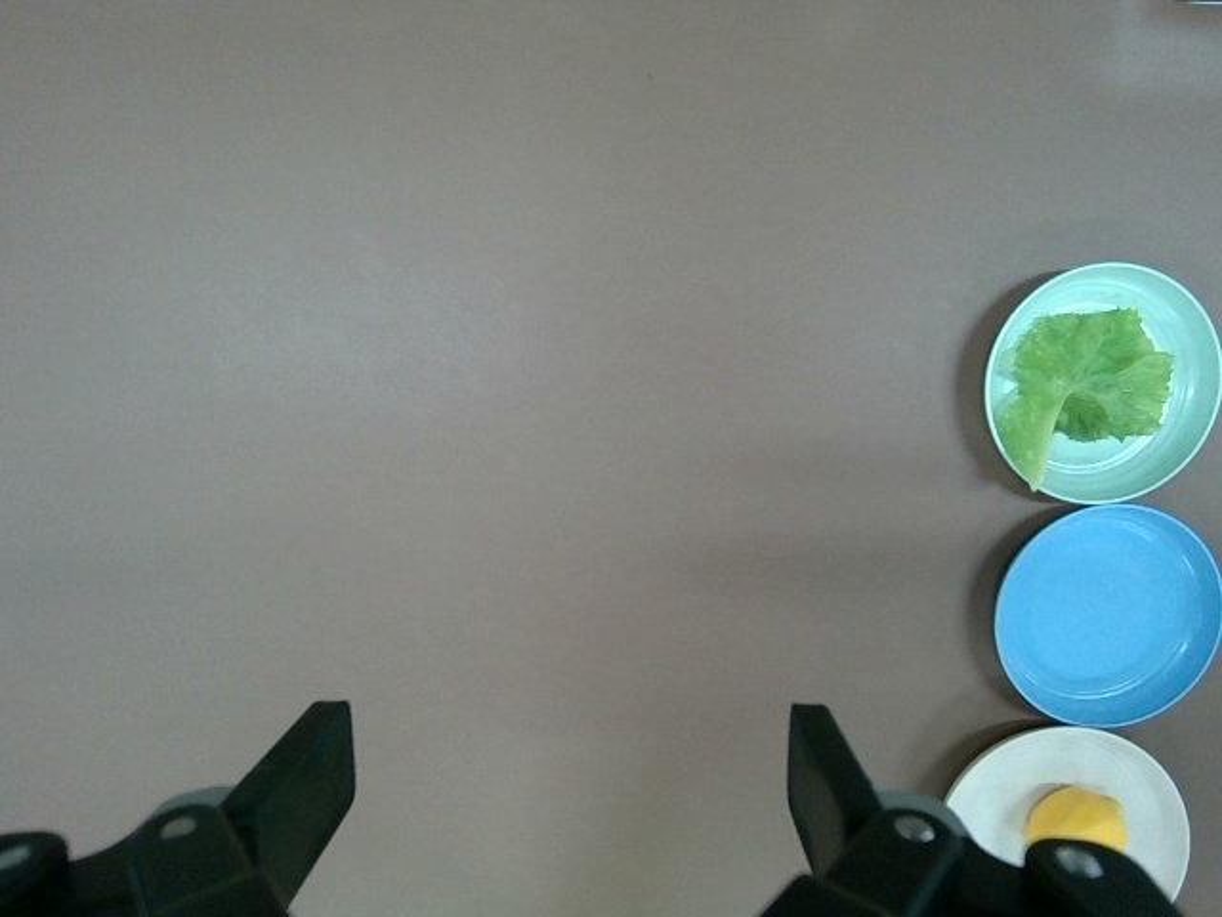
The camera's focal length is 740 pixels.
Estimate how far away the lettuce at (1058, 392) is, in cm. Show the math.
True size ≈ 14.2 cm
Edges: (996, 422), (1153, 349)
Apparent size = √((1153 − 996)² + (422 − 349)²) = 173 px
Distance = focal length × true size ÷ apparent size = 740 × 14.2 ÷ 173 = 60.7 cm
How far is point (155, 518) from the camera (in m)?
0.64
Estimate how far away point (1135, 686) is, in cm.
65.1
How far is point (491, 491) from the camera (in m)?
0.64
